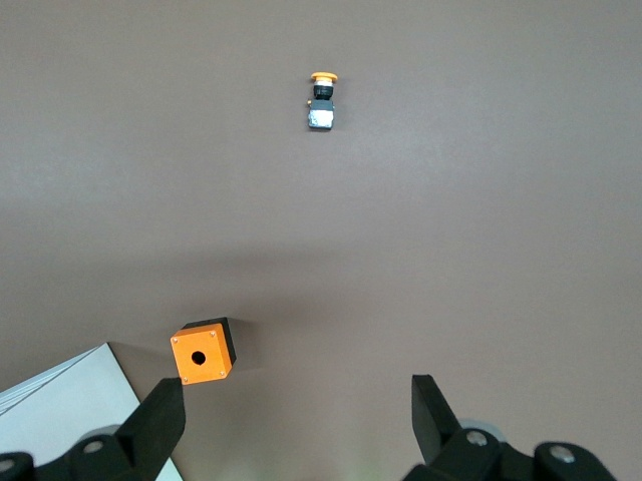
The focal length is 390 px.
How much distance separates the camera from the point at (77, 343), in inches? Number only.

25.8

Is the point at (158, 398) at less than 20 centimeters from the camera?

yes

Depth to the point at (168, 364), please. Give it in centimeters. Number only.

65.7

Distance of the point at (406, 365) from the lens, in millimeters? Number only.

645

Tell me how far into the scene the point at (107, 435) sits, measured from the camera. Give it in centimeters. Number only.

10.9

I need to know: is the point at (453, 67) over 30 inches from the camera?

no

